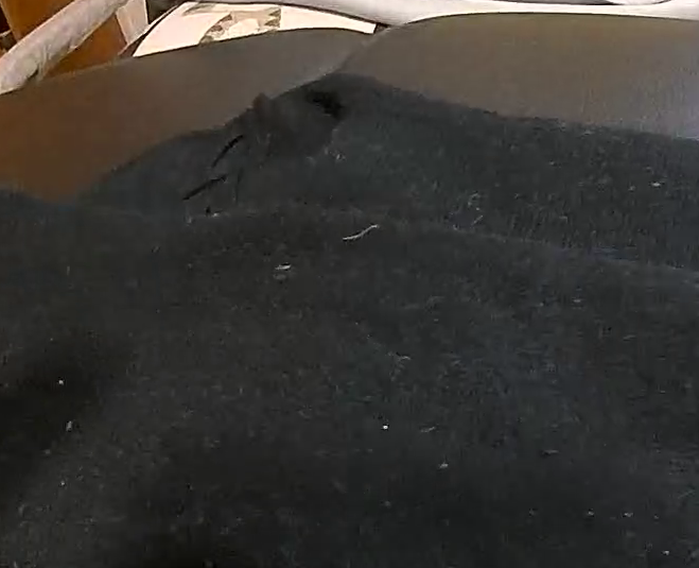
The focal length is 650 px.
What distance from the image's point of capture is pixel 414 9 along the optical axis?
0.557m

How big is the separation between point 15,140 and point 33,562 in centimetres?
34.5

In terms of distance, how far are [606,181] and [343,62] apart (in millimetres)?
189

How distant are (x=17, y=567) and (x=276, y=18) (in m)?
0.606

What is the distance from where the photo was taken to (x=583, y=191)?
16.2 cm

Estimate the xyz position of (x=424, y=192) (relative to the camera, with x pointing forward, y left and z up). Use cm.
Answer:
(18.1, -2.1, 2.5)

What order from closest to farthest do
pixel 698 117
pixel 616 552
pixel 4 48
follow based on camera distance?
pixel 616 552, pixel 698 117, pixel 4 48

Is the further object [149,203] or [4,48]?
[4,48]

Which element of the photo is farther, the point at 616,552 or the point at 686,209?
the point at 686,209

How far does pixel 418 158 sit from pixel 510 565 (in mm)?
131

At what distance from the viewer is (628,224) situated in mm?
152

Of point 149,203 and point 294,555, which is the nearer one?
point 294,555

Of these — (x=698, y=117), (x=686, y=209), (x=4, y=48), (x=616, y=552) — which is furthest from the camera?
(x=4, y=48)

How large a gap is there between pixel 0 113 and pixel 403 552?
49.9 centimetres

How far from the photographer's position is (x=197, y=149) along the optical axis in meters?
0.256

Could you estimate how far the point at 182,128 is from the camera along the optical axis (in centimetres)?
31.0

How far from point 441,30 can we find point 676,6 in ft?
0.826

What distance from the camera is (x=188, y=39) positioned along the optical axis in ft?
2.188

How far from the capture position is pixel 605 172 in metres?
0.163

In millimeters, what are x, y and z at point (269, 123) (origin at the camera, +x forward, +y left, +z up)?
(242, 32, 60)

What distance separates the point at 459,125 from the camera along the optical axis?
0.192 m

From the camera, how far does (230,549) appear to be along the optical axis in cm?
9.6

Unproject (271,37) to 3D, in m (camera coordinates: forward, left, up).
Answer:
(0.368, 0.052, 0.144)
